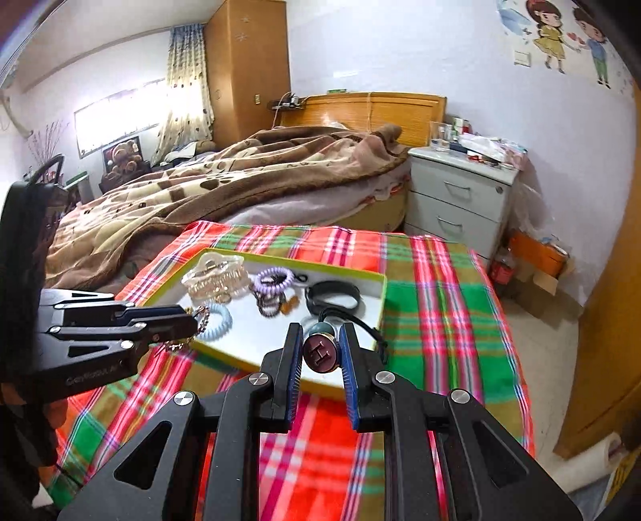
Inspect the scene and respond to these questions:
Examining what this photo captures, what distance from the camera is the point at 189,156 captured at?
1.975 metres

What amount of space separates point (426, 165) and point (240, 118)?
5.373ft

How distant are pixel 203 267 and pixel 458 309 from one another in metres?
0.339

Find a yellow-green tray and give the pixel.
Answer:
(383, 289)

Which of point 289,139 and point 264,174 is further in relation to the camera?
point 289,139

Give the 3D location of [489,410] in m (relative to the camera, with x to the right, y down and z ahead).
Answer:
(0.162, 0.134, 0.163)

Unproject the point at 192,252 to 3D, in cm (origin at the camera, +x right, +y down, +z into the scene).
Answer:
(-22.7, -3.0, 40.1)

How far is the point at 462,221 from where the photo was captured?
2.503 ft

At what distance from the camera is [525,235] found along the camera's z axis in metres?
0.744

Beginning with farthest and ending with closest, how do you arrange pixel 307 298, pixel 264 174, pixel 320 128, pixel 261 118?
pixel 261 118, pixel 320 128, pixel 264 174, pixel 307 298

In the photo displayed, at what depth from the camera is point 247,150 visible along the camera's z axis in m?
1.263

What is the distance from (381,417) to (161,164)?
97.63 inches

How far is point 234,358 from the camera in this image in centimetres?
20.5

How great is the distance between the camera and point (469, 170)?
26.03 inches

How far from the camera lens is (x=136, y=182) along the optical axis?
121.7 cm

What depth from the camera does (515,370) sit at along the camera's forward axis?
18.6 centimetres

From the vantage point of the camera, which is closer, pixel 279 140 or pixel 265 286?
pixel 265 286

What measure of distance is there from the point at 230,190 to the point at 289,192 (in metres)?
0.165
